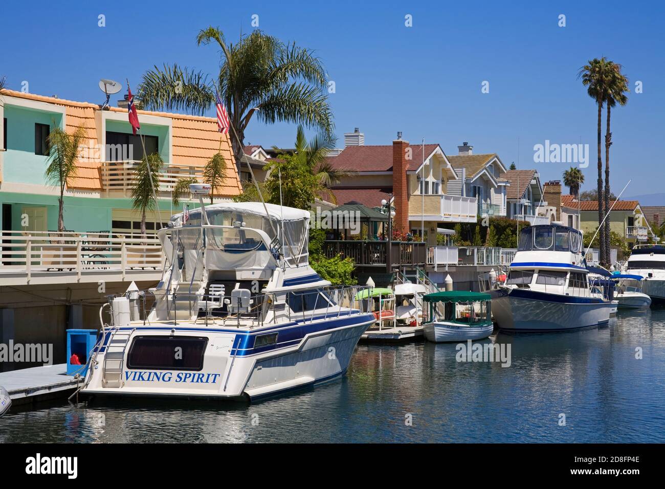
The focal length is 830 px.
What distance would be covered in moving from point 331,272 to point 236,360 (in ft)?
53.3

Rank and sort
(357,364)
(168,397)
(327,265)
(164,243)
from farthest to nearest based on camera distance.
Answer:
(327,265) → (357,364) → (164,243) → (168,397)

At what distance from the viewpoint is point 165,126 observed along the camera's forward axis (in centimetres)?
3728

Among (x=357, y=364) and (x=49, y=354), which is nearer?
(x=49, y=354)

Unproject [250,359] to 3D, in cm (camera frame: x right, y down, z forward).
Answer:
(-202, 285, 2069)

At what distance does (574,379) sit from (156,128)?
21.0 metres

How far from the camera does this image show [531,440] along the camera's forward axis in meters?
18.9

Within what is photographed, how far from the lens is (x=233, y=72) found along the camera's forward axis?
41469 millimetres

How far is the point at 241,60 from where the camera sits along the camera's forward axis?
1628 inches

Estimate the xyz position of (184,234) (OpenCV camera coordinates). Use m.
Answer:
(-4.22, -0.30, 23.88)

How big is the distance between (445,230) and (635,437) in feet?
121

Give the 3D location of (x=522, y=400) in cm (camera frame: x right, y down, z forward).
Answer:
(530, 436, 2325)

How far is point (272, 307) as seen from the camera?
22.5 meters

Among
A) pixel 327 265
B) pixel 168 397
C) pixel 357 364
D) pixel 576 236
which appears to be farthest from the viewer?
pixel 576 236

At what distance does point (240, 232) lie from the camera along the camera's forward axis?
23953 millimetres

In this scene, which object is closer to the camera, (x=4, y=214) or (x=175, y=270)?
(x=175, y=270)

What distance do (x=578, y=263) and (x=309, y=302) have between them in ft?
77.7

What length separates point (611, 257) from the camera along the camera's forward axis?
7662 centimetres

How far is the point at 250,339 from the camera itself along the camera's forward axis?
20.7 metres

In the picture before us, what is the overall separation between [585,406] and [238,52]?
26.0 m

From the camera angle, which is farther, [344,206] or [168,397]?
[344,206]

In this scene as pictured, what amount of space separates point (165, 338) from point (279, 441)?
430 cm

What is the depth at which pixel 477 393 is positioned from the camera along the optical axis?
79.0ft
